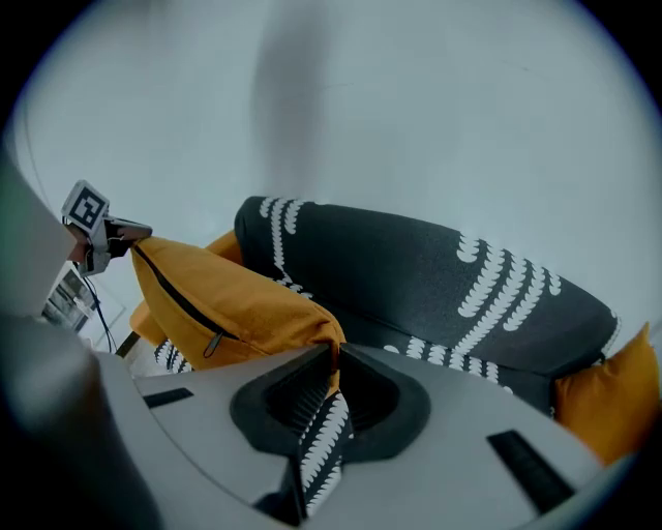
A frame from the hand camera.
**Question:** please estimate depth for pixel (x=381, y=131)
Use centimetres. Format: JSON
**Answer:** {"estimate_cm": 24.2}

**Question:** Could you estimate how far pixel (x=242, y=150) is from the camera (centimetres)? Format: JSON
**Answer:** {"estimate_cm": 43.1}

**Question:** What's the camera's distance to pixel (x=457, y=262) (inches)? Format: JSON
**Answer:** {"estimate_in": 10.8}

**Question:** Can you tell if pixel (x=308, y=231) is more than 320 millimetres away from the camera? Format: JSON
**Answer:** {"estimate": true}

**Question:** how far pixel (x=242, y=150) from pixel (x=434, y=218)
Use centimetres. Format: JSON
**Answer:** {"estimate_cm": 63.8}

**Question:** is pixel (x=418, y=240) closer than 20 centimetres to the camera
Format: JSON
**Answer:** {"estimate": false}

